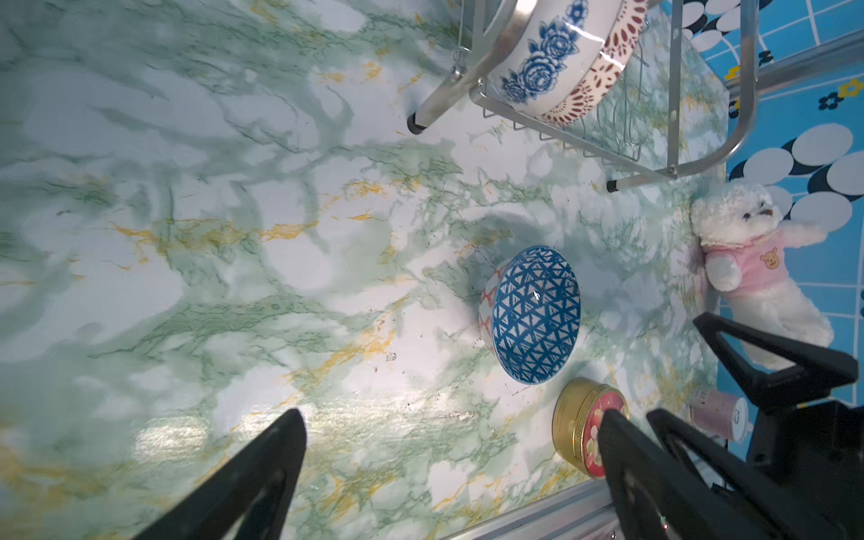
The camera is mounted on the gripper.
Operator: Is the bowl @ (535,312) rightward of where the gripper currently is?
(a) No
(b) Yes
Robot: (b) Yes
Operator: What's the along-axis gap between the gripper tips and the flat red tin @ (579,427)?
(a) 31.5 cm
(b) 4.0 cm
(c) 8.0 cm
(d) 15.9 cm
Robot: (d) 15.9 cm
Operator: How far apart sideways are the gripper tips and the flat red tin, and in what direction?
(a) left 15.0 cm
(b) right 15.0 cm
Robot: (b) right 15.0 cm
Operator: how far till the fingertips are even with the bowl
(a) 5.9 cm
(b) 20.7 cm
(c) 11.0 cm
(d) 3.1 cm
Robot: (b) 20.7 cm
Operator: Using the camera on the wrist, should the hand be nudged up or down to point right at the flat red tin?
(a) up
(b) down
Robot: (b) down
